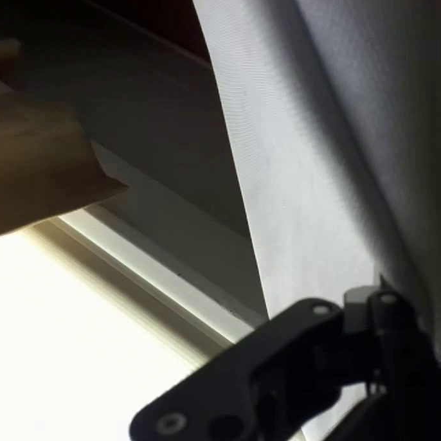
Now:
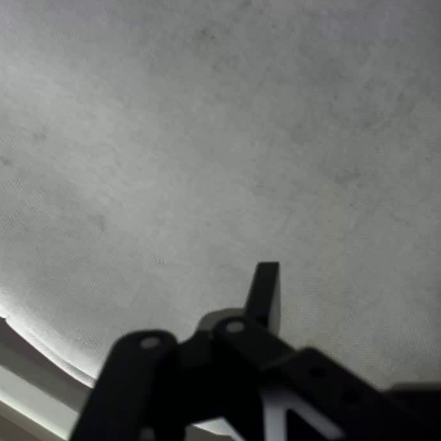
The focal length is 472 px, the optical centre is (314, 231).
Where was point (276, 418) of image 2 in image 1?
on the gripper
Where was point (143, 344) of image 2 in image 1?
on the gripper
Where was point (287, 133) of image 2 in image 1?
out of view
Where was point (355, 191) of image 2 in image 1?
out of view
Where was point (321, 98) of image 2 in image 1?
out of view
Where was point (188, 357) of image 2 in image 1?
on the gripper
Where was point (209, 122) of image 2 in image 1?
out of view
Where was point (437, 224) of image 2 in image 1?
out of view
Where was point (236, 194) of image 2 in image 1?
out of view
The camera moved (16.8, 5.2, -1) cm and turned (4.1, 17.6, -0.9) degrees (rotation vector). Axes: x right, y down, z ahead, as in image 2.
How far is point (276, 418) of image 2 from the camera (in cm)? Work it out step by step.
In image 1: it moves with the camera, so can't triangulate
Depth by eye ≈ 9.6 cm
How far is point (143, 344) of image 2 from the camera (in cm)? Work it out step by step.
In image 1: it moves with the camera, so can't triangulate
Depth by eye ≈ 10.6 cm
